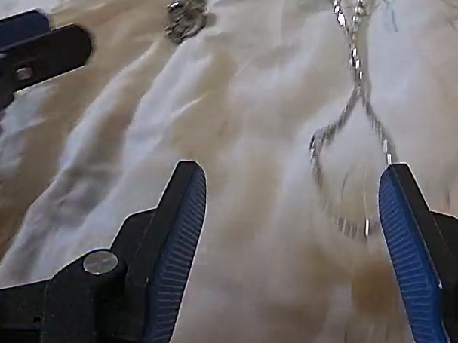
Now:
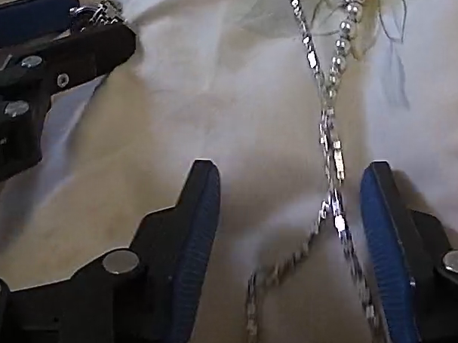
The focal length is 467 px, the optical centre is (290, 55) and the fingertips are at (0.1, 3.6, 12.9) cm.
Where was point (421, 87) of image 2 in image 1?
[404, 23]
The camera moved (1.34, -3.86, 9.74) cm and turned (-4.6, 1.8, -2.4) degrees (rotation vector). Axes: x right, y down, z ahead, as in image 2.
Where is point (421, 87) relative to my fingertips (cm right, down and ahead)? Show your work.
In image 1: (404, 23)
Lens distortion: small
Without the rotation = (404, 23) rotated by (4.6, -1.8, 2.4) degrees = (391, -10)
Parallax in y = -10 − 87 = -97 px
Pixels from centre = -10 − 55 = -65 px
Depth = (focal length × move down − pixels from centre × move ahead) ÷ parallax = (467 × (-3.86) − (-65) × 9.74) ÷ (-97) = (-1802.62 − (-633.1)) ÷ (-97) = -1169.52 ÷ (-97) = 12.1 cm
Right of the camera = (x − centre x) × depth ÷ focal length = (421 − 290) × 12.1 ÷ 467 = 3.4 cm
Down from the camera = (y − centre y) × depth ÷ focal length = (87 − 55) × 12.1 ÷ 467 = 0.8 cm
From the fingertips = (right, down, depth) − fingertips = (3.4, 0.8, 12.1) − (0.1, 3.6, 12.9) = (3.3, -2.8, -0.8) cm
Between the fingers? no
